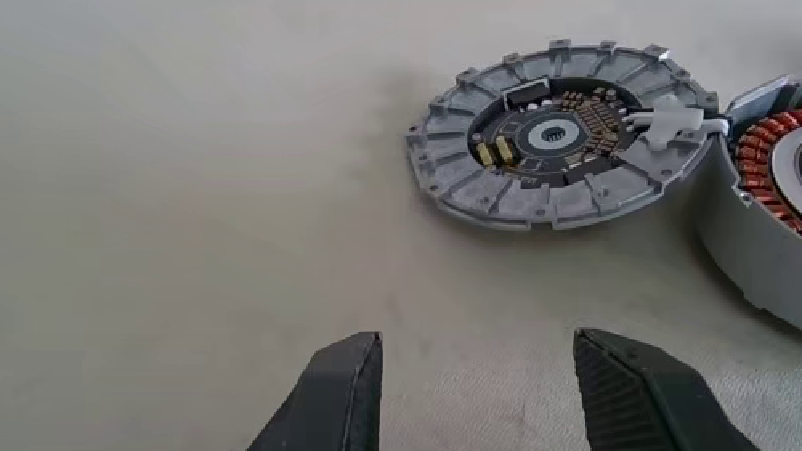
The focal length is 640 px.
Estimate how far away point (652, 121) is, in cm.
17.4
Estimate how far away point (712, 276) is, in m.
0.170
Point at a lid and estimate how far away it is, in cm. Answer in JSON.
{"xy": [567, 135], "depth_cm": 18.7}
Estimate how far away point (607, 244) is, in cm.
17.7
